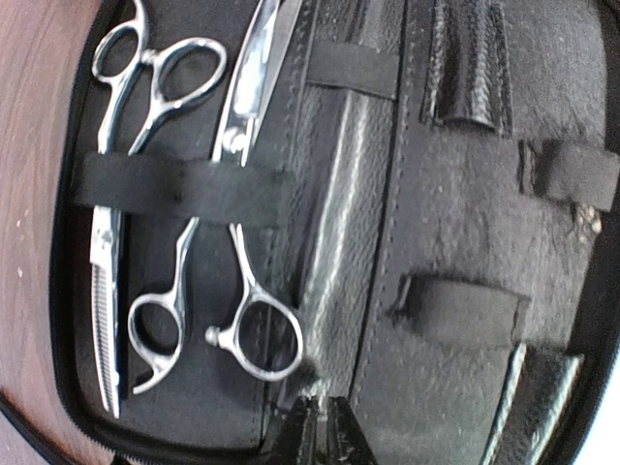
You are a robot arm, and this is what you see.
Lining the jaws up with the black case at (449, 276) requires a translation of 1.6 inches to the right and 1.5 inches up.
In the gripper's forward direction, the gap from the tips to the black case measures 0.8 inches.
